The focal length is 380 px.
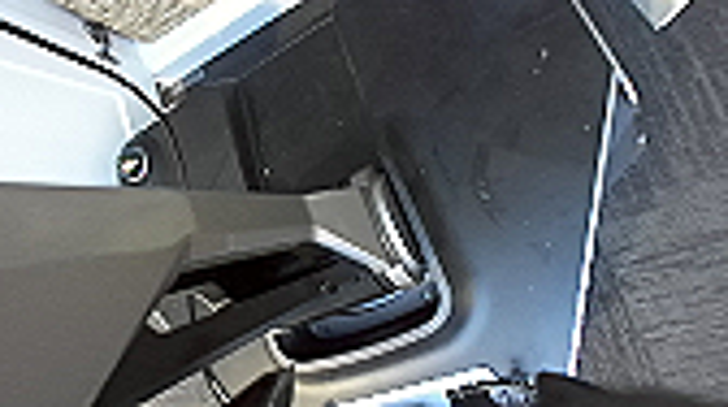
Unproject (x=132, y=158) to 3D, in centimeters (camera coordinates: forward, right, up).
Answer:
(57.8, -33.9, 7.5)

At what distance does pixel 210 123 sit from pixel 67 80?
12.68 inches

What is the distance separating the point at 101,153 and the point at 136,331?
667mm

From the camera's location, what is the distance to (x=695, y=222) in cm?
56.8

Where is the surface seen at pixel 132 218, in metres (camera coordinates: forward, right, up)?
(0.140, -0.082, -0.004)

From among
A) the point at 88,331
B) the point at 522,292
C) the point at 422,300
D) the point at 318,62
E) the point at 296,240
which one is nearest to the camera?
the point at 88,331

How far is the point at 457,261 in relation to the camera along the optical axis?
0.39 m

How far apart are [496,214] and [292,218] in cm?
23.1

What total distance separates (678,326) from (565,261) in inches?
15.49

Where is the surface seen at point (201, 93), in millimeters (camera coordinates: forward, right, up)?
(561, -226, 169)

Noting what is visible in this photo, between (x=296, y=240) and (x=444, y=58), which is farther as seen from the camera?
(x=444, y=58)

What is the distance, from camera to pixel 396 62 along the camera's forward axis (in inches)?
17.52

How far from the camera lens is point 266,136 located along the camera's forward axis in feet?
1.79

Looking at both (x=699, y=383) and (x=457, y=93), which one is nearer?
(x=457, y=93)

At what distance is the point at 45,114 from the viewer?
1.970ft

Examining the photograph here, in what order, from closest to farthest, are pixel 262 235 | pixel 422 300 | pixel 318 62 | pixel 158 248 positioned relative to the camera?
pixel 158 248 < pixel 262 235 < pixel 422 300 < pixel 318 62

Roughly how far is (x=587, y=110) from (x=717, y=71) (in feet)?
1.26

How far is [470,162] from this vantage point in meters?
0.40

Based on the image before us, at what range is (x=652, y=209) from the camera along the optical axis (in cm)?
58.7

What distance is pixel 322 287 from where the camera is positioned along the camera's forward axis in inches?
10.26

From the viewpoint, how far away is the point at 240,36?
2.727 ft

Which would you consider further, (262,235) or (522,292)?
(522,292)

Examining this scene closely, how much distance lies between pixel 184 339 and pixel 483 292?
30.5 centimetres
